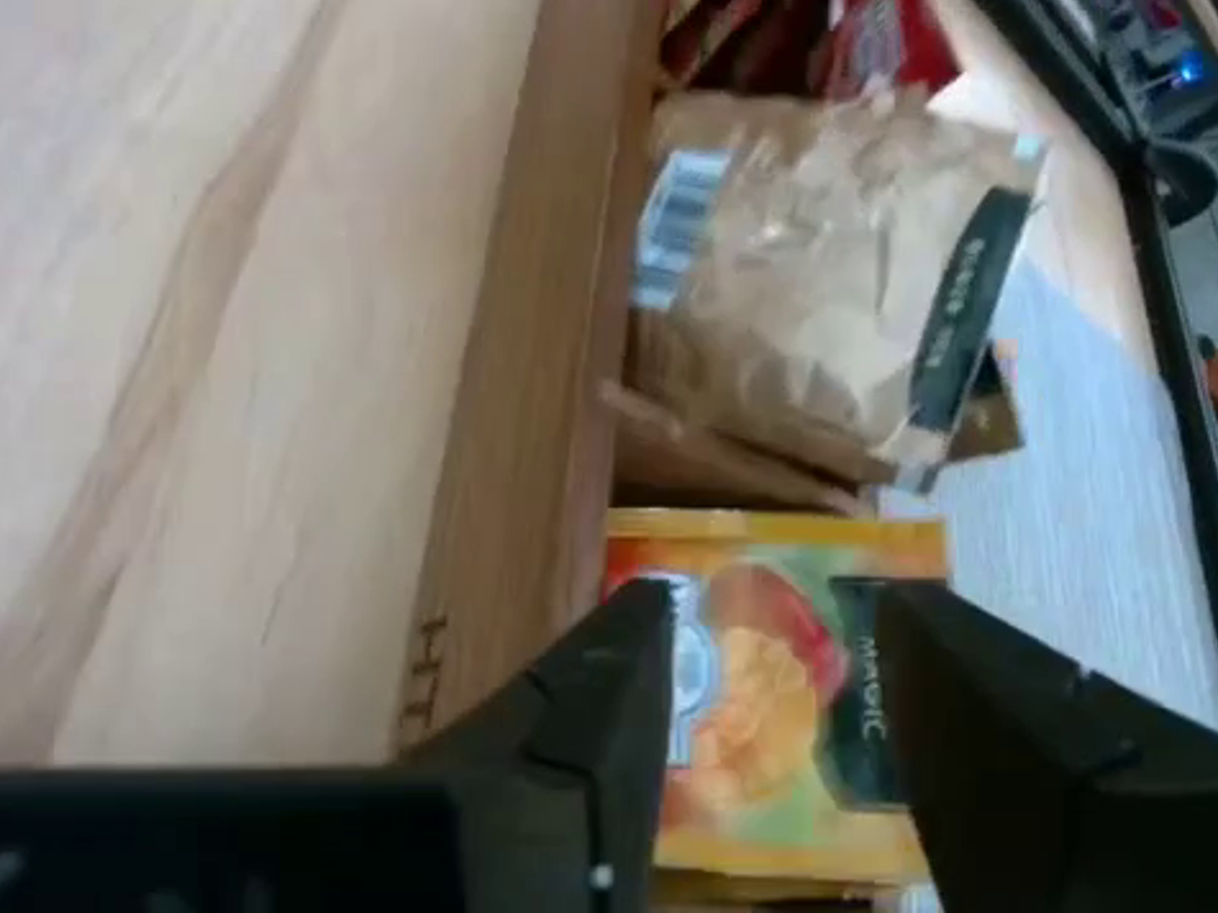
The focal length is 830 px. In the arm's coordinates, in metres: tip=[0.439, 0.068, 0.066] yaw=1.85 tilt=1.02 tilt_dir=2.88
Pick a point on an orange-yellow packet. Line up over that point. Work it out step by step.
Orange-yellow packet: at (767, 683)
Going straight down, the gripper lands at: (509, 678)
Error right in the picture ≈ 0.017 m
Error up in the picture ≈ -0.006 m
Picture right, in the arm's axes = (cos(yaw), sin(yaw)) = (cos(1.85), sin(1.85)) = (-0.276, 0.961)
Picture up, in the arm's axes = (-sin(yaw), cos(yaw)) = (-0.961, -0.276)
Move = error right × picture right + error up × picture up = 0.017 × (-0.276, 0.961) + (-0.006) × (-0.961, -0.276) = (0.001, 0.018) m
Goal = tip + move = (0.439, 0.068) + (0.001, 0.018) = (0.440, 0.086) m
Length of the move = √(0.001² + 0.018²) = 0.018 m
Already lined up (within 0.02 m)? 0.018 < 0.02, so yes
